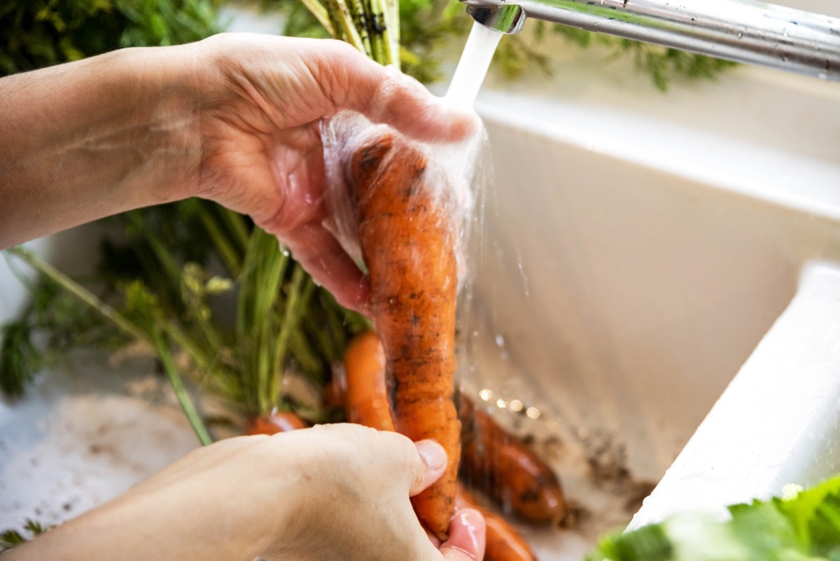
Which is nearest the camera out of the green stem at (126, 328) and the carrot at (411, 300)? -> carrot
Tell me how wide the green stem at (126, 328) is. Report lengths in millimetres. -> 5
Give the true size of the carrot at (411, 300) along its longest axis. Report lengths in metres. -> 0.155
